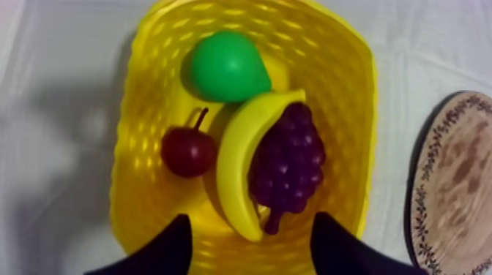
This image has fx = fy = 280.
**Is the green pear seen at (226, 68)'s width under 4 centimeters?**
no

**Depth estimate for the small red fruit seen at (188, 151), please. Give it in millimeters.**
254

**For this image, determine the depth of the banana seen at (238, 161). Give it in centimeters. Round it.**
26

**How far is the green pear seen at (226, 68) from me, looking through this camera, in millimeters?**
250

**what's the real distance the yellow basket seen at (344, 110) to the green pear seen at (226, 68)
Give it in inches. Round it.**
4

